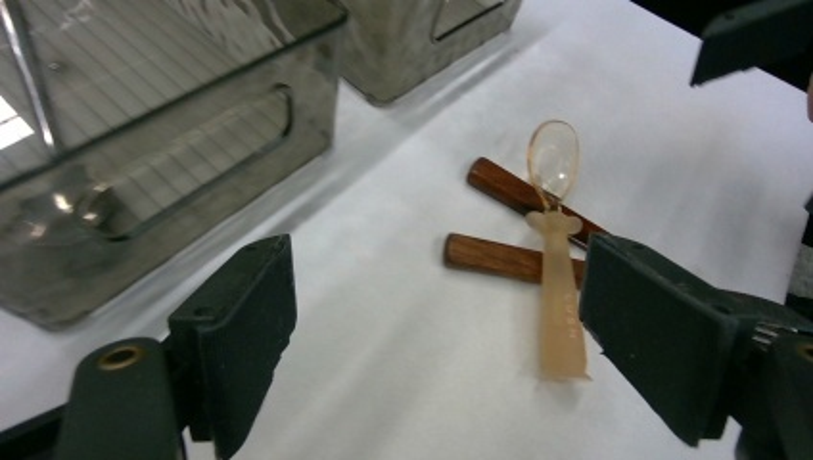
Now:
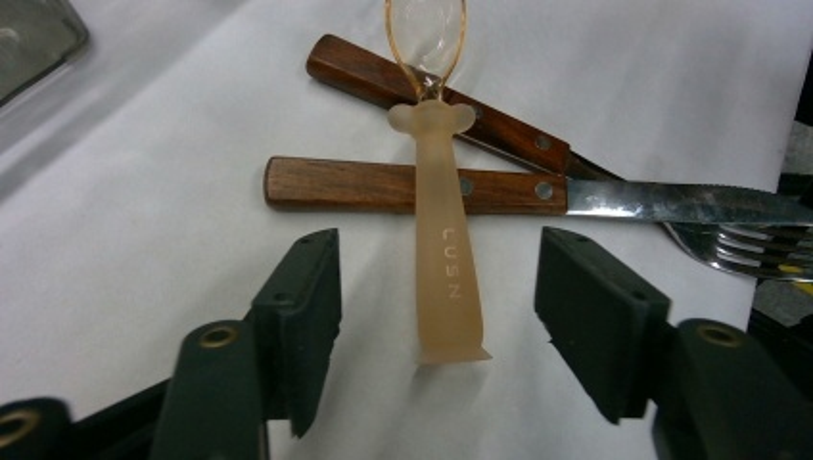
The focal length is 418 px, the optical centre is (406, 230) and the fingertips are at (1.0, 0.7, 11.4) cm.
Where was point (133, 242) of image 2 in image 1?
[360, 274]
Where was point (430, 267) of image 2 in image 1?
[554, 317]
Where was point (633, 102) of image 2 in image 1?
[681, 227]
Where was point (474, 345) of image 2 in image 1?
[580, 371]
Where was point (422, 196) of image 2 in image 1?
[548, 272]
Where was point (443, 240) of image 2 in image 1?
[565, 301]
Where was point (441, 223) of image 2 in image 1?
[563, 290]
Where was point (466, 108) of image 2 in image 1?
[576, 219]
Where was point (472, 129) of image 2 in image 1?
[578, 233]
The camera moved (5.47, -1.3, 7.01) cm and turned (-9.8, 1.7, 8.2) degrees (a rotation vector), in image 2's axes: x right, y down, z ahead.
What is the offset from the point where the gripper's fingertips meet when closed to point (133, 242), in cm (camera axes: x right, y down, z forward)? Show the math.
In image 1: (360, 274)
Lens distortion: small
With the camera's turn undone = (360, 274) rotated by (9.8, -1.7, -8.2) degrees = (349, 210)
Parallax in x = 349 − 133 = 216 px
Pixels from centre = 349 − 406 = -57 px
Depth = (focal length × move right − pixels from centre × move ahead) / parallax = (418 × 5.47 − (-57) × 7.01) / 216 = (2286.46 − (-399.57)) / 216 = 2686.03 / 216 = 12.4 cm
Right of the camera = (x − centre x) × depth / focal length = (133 − 406) × 12.4 / 418 = -8.1 cm
Down from the camera = (y − centre y) × depth / focal length = (242 − 230) × 12.4 / 418 = 0.4 cm
From the fingertips = (right, down, depth) − fingertips = (-8.1, 0.4, 12.4) − (1.0, 0.7, 11.4) = (-9.1, -0.3, 1.0) cm
Between the fingers? no
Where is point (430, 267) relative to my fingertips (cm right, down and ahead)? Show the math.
In image 1: (554, 317)
Lens distortion: small
With the camera's turn undone = (554, 317) rotated by (9.8, -1.7, -8.2) degrees = (543, 224)
Parallax in x = 543 − 430 = 113 px
Pixels from centre = 543 − 406 = 137 px
Depth = (focal length × move right − pixels from centre × move ahead) / parallax = (418 × 5.47 − 137 × 7.01) / 113 = (2286.46 − 960.37) / 113 = 1326.09 / 113 = 11.7 cm
Right of the camera = (x − centre x) × depth / focal length = (430 − 406) × 11.7 / 418 = 0.7 cm
Down from the camera = (y − centre y) × depth / focal length = (267 − 230) × 11.7 / 418 = 1.0 cm
From the fingertips = (right, down, depth) − fingertips = (0.7, 1.0, 11.7) − (1.0, 0.7, 11.4) = (-0.3, 0.3, 0.3) cm
Between the fingers? yes
